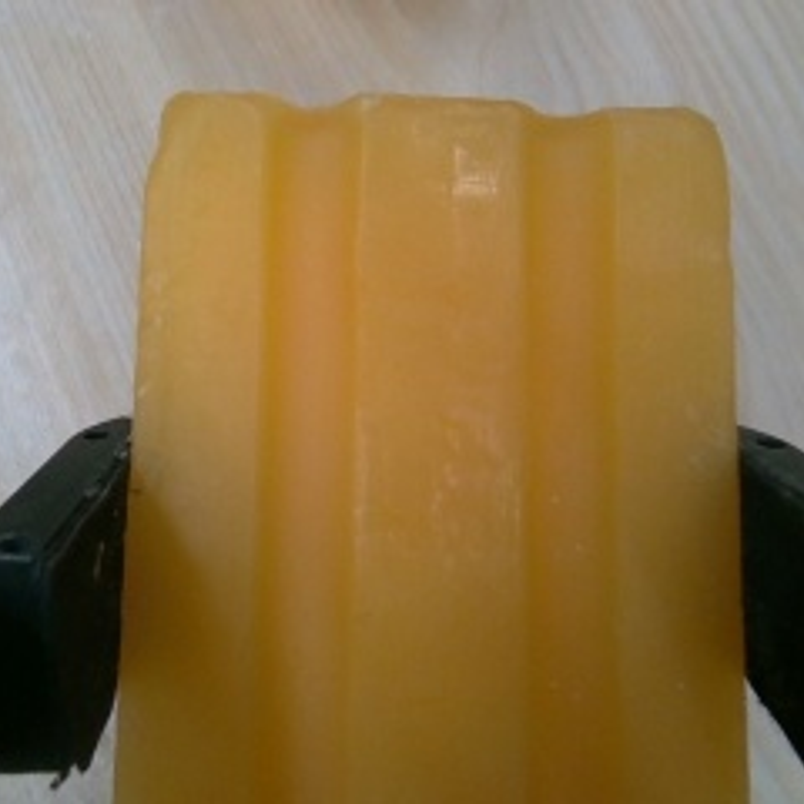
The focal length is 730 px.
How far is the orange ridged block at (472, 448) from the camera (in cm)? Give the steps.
Physical size ≈ 6.8 cm
Opposite edges: (135, 448), (735, 448)
Size in the image = 735 − 135 = 600 px
Distance = focal length × physical size ÷ size in the image = 730 × 6.8 ÷ 600 = 8.3 cm
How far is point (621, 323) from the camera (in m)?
0.083
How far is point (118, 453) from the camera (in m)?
0.085
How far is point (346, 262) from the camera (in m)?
0.083
